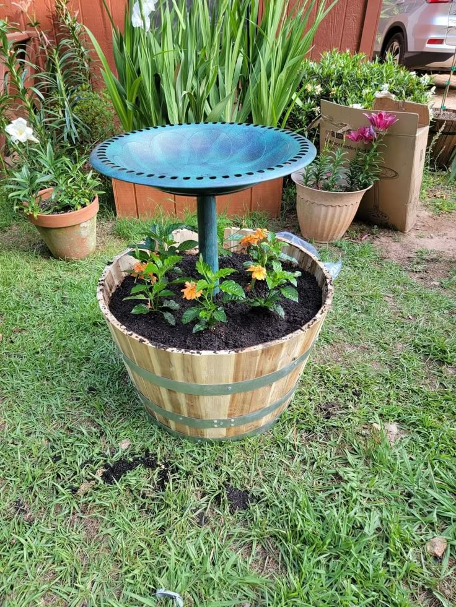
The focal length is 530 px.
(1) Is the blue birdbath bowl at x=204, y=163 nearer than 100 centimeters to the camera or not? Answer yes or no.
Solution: no
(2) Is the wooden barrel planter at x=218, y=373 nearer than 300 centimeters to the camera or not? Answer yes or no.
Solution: yes
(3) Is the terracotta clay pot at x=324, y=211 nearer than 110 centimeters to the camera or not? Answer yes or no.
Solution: no
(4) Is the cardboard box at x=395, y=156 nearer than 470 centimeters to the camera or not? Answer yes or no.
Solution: yes
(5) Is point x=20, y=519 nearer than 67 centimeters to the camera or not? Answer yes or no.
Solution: no
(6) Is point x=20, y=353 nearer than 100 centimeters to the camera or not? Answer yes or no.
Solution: no
